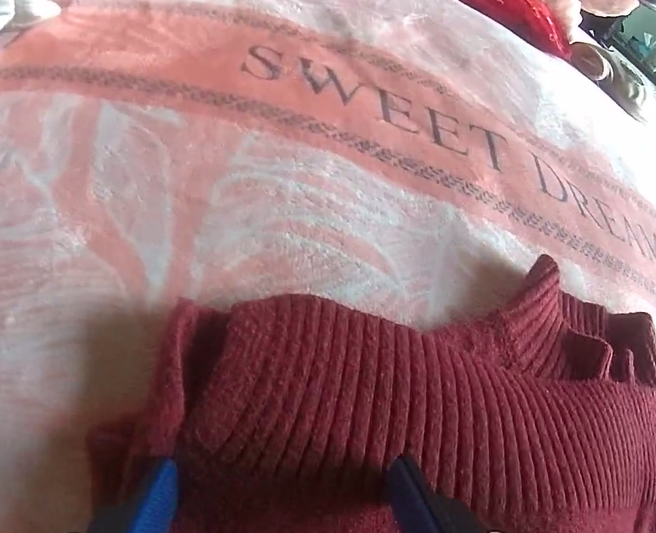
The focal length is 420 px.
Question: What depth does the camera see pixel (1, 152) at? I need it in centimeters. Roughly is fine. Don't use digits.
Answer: Fifteen centimetres

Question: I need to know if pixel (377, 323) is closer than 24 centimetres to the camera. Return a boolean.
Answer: True

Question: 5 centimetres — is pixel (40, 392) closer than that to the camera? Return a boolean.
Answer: False

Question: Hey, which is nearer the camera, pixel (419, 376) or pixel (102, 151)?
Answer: Pixel (419, 376)

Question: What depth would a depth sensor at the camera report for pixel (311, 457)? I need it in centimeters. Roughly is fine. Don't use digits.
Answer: Eleven centimetres

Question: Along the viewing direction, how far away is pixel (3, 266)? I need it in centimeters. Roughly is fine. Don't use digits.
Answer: Thirteen centimetres

